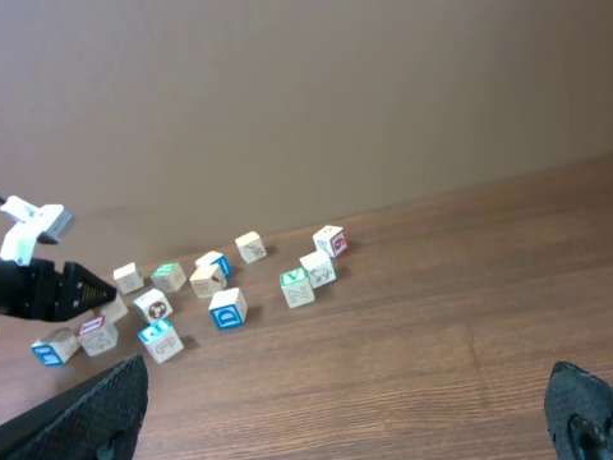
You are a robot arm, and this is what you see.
With respect to the gripper tips, the lateral displacement of the white cube located at [160, 337] is 193 millimeters to the left.
Looking through the camera, the white cube located at [160, 337] is about 422 millimeters away.
